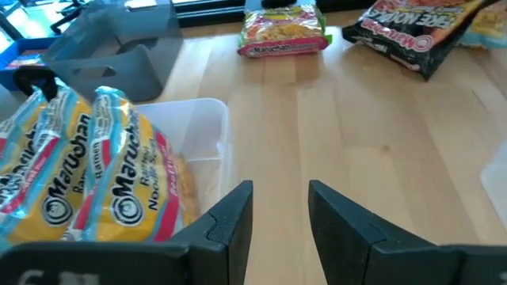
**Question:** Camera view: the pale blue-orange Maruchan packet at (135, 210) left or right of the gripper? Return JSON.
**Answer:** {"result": "left"}

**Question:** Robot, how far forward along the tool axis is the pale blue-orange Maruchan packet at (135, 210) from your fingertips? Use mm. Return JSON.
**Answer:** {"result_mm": 48}

